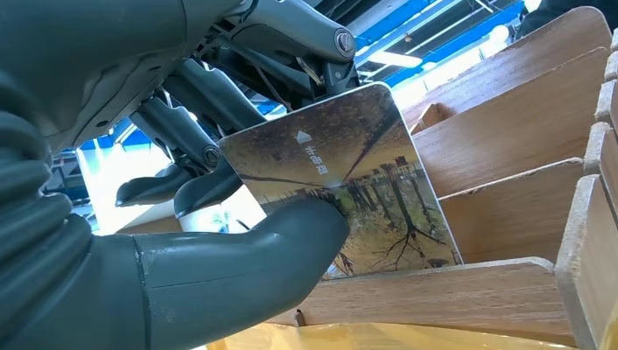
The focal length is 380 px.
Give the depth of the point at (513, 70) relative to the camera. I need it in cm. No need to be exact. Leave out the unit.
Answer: 19
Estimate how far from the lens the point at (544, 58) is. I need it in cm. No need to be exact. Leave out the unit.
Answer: 18
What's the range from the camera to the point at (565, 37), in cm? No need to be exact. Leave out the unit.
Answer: 17
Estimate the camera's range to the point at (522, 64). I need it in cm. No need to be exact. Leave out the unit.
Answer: 19
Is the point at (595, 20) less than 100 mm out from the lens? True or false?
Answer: false
